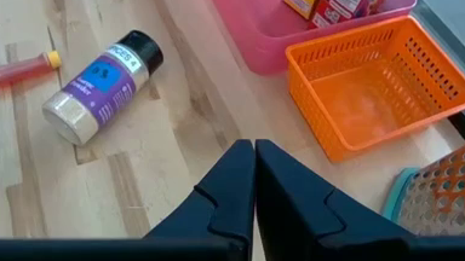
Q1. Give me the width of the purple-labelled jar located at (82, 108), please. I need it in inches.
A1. 1.8

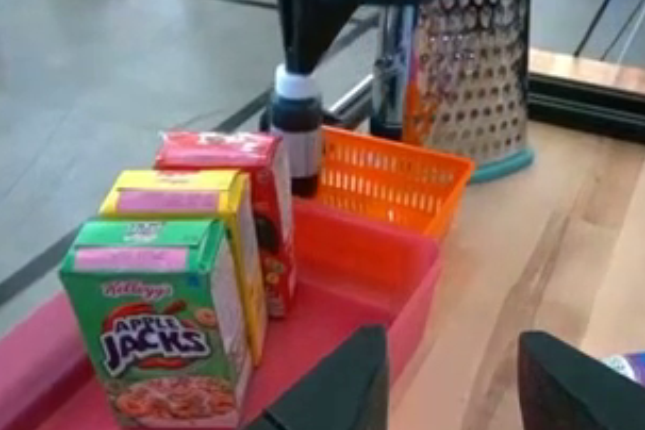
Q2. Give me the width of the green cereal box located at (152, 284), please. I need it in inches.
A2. 3.2

